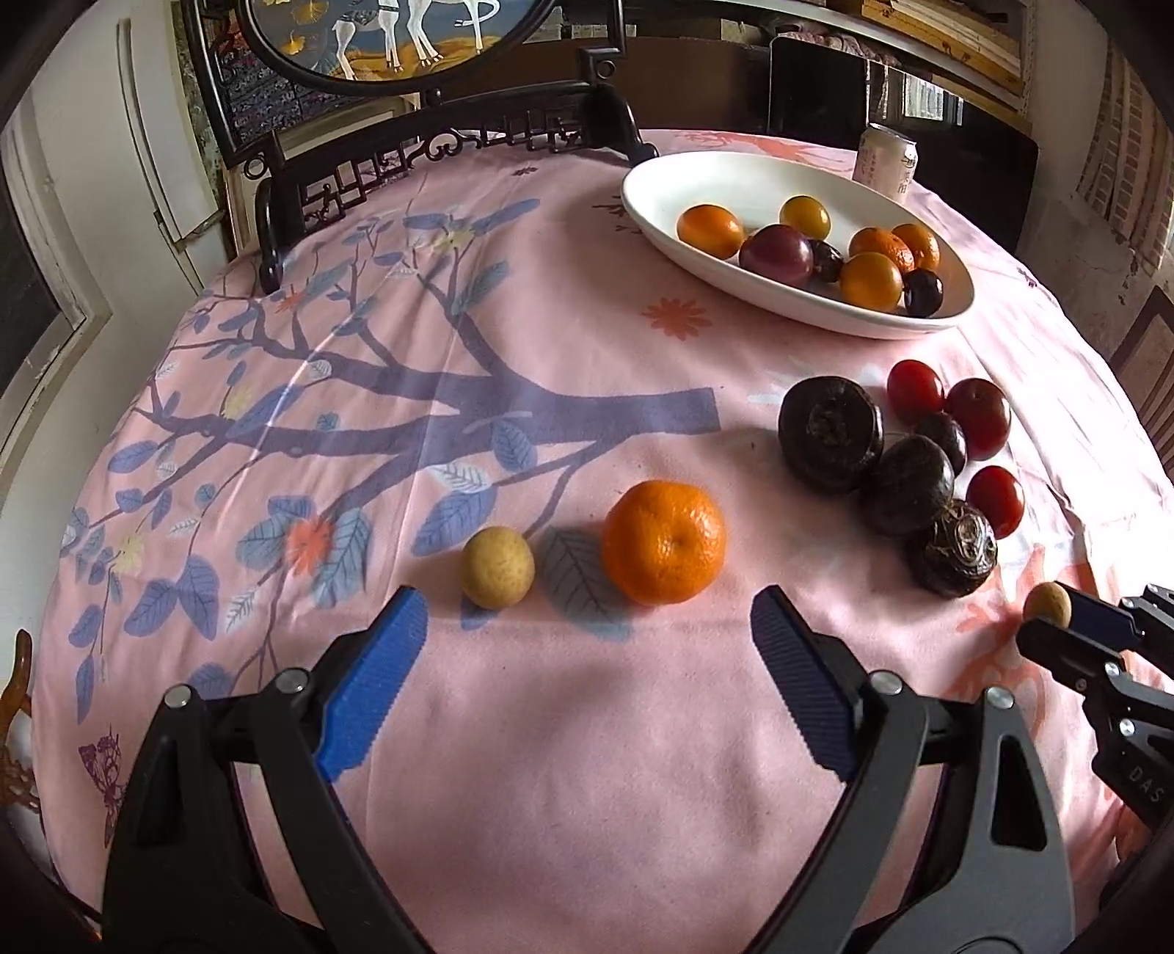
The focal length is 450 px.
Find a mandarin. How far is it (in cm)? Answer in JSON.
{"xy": [665, 541], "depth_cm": 12.3}
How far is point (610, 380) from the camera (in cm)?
19.6
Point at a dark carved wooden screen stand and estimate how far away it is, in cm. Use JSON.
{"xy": [441, 140], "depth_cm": 34.0}
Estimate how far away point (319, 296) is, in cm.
27.2
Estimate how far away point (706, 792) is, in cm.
10.3
